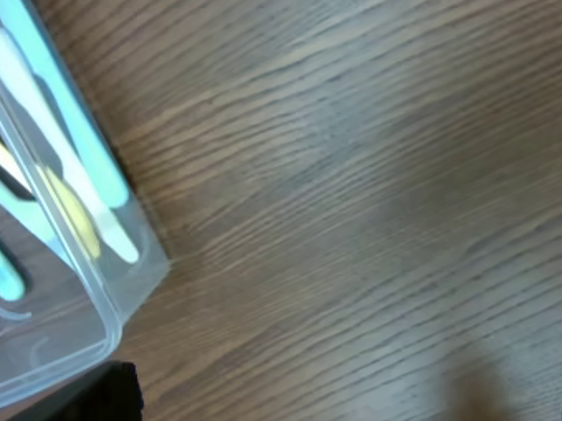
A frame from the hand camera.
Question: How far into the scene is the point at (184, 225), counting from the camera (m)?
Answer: 0.381

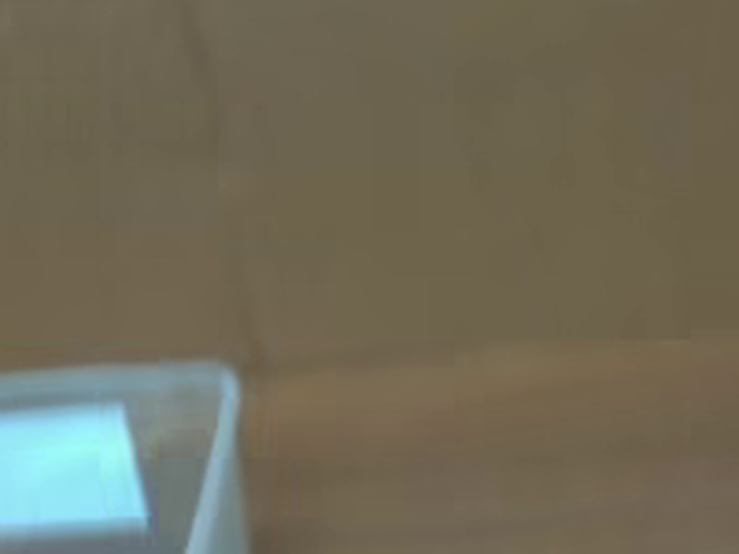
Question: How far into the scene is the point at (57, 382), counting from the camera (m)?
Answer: 0.531

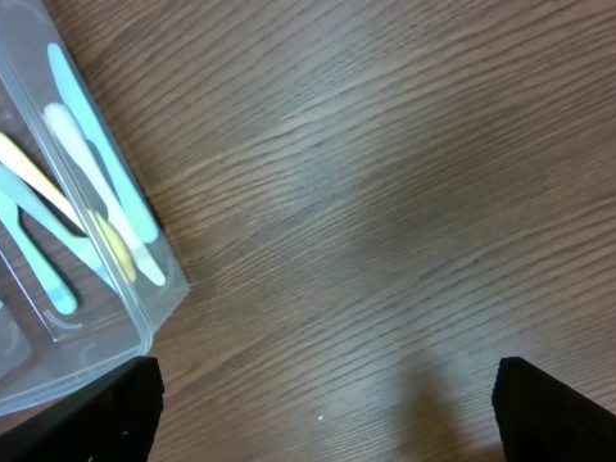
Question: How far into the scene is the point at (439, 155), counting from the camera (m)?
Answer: 0.324

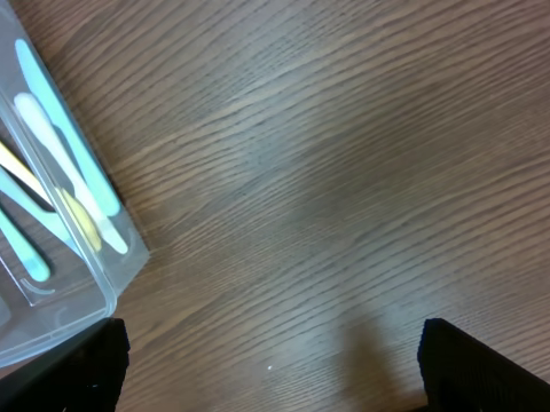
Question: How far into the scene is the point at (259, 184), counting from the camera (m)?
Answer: 0.348

